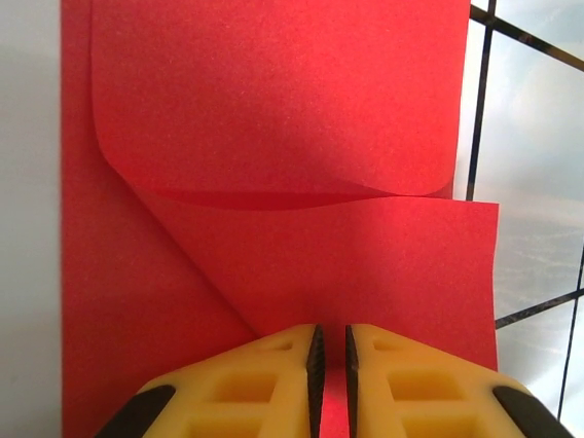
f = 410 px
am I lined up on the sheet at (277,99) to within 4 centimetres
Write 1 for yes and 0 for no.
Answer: 0
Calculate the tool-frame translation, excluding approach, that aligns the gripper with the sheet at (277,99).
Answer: left: 1.1 centimetres / up: 5.3 centimetres
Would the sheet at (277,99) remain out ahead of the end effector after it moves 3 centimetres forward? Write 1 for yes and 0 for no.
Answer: 0
